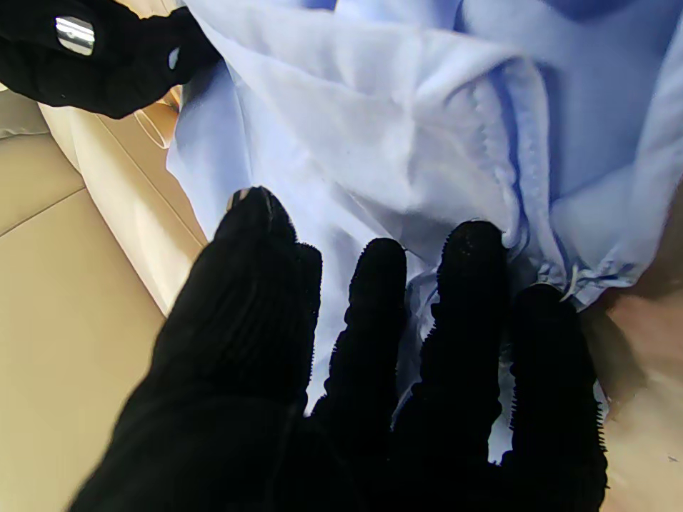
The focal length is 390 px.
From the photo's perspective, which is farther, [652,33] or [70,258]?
[70,258]

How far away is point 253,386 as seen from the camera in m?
0.062

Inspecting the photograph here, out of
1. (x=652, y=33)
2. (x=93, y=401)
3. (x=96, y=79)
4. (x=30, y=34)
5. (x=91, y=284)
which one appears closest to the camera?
(x=652, y=33)

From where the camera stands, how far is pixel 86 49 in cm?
17.6

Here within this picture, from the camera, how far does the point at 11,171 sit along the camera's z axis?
1.720 ft

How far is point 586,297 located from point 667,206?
0.032 meters

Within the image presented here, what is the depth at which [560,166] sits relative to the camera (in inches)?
3.93

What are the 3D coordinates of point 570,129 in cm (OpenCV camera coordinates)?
(5.2, -2.9, 9.4)

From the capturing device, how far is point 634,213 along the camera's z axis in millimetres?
89

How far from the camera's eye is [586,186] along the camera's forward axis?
9.8cm

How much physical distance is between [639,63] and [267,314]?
84mm

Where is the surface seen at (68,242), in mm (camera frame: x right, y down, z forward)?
(-343, -17, 462)

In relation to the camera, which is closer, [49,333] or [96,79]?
[96,79]

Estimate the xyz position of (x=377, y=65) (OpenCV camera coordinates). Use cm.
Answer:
(1.0, -5.4, 11.3)

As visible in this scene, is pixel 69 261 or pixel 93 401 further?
pixel 69 261

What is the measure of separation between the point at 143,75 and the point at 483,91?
17.6cm

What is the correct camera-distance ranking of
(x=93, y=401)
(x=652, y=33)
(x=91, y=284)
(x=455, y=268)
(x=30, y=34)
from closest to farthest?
(x=652, y=33), (x=455, y=268), (x=30, y=34), (x=93, y=401), (x=91, y=284)

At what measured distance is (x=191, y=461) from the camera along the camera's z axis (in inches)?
1.88

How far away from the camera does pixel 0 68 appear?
184 mm

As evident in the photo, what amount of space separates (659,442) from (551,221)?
0.074m

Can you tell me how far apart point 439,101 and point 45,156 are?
65.3cm

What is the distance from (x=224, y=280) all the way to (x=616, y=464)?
0.149 metres

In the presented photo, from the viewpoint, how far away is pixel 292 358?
69 mm
